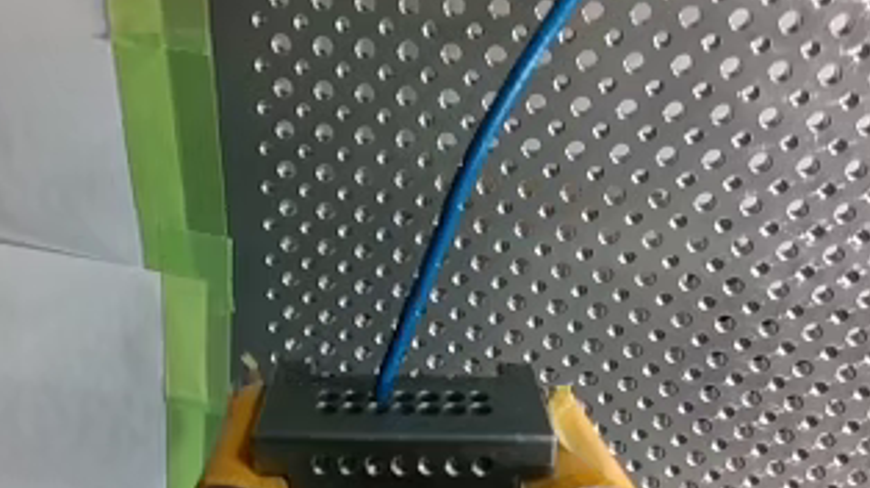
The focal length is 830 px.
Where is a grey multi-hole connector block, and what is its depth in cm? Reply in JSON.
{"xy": [447, 445], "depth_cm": 11.2}
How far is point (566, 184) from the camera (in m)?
0.394
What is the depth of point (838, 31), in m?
0.344
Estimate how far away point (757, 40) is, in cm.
35.5
